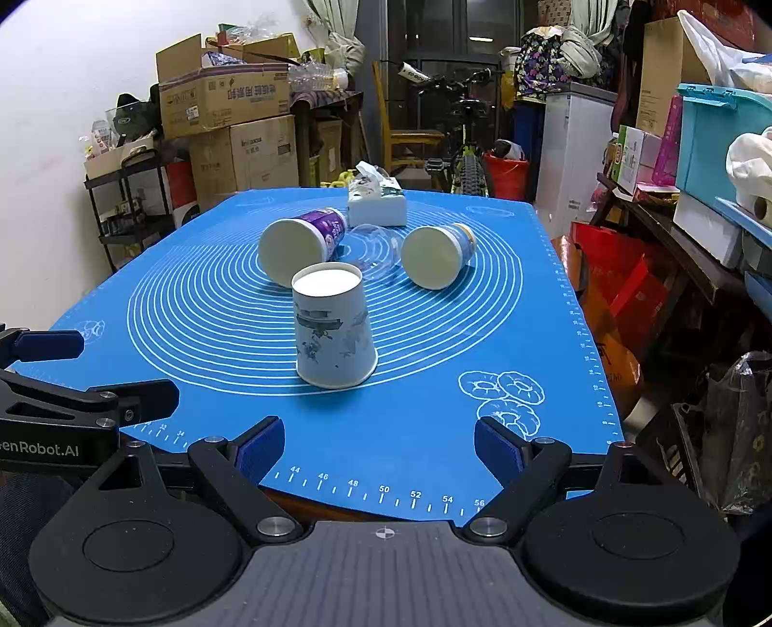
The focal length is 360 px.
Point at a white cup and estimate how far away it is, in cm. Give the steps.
Position in the image: (333, 333)
Edge pixels: (331, 262), (338, 389)
Span in pixels = sqrt((338 - 331)^2 + (389 - 262)^2) = 127 px
Physical span: about 9.6 cm
Distance = focal length * physical span / span in pixels = 360 * 9.6 / 127 = 27.2 cm
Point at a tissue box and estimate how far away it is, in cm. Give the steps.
Position in the image: (381, 205)
Edge pixels: (348, 201), (406, 201)
Span in pixels = 406 - 348 = 58 px
Physical span: about 8.6 cm
Distance = focal length * physical span / span in pixels = 360 * 8.6 / 58 = 53.4 cm
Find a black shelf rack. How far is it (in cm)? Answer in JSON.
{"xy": [148, 159], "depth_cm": 98.2}
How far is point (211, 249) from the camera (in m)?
0.51
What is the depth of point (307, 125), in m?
1.36
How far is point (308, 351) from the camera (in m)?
0.26
